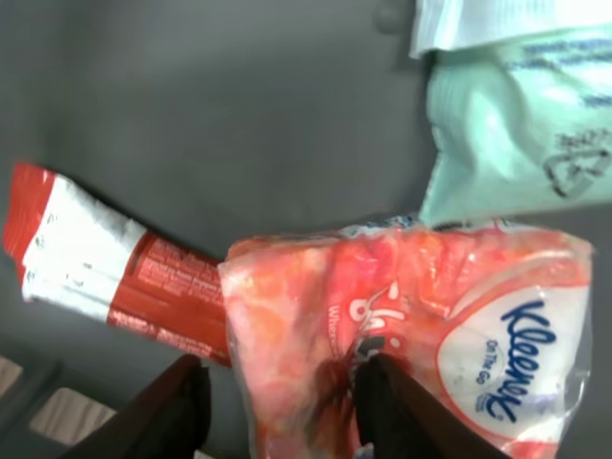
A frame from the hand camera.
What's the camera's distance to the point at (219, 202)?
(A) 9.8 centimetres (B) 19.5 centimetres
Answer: (A) 9.8 centimetres
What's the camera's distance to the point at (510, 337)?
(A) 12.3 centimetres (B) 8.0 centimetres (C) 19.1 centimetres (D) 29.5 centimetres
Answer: (B) 8.0 centimetres
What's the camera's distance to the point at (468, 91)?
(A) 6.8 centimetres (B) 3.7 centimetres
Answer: (A) 6.8 centimetres
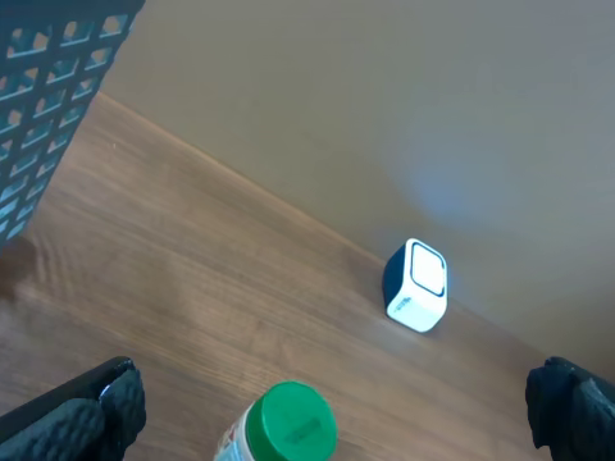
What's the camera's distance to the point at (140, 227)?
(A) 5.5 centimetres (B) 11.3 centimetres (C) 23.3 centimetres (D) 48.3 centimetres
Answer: (D) 48.3 centimetres
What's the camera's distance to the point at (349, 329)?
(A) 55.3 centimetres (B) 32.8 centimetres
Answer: (A) 55.3 centimetres
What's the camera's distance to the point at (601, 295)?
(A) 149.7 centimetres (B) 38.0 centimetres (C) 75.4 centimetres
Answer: (C) 75.4 centimetres
